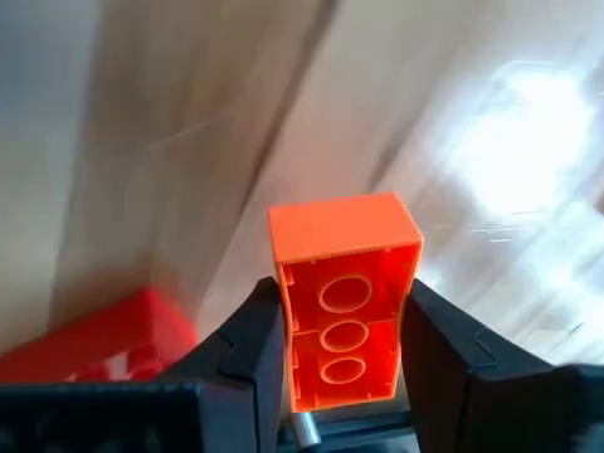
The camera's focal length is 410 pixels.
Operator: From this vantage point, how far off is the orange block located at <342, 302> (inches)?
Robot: It's 3.6 in away.
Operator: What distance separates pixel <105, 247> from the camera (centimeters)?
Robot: That's 11.0 cm.
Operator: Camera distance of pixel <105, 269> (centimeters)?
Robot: 11.5 cm, roughly.
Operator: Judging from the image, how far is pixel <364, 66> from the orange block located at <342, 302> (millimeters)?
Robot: That's roughly 58 mm.
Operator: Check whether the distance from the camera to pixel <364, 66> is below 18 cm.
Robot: yes
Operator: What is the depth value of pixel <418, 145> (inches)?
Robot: I'd estimate 4.9 in.
